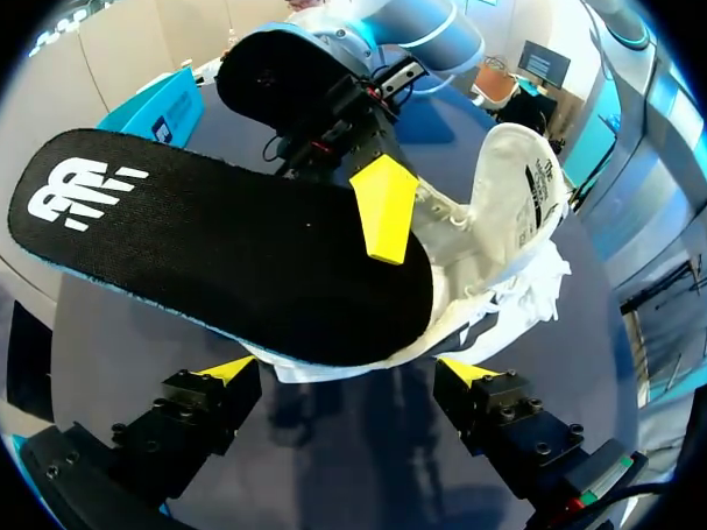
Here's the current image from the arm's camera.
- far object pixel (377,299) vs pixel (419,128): Pixel (419,128)
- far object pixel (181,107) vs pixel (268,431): Pixel (181,107)
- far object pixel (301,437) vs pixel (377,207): Pixel (301,437)
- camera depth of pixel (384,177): 9.1 centimeters
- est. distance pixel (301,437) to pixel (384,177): 19.5 centimeters
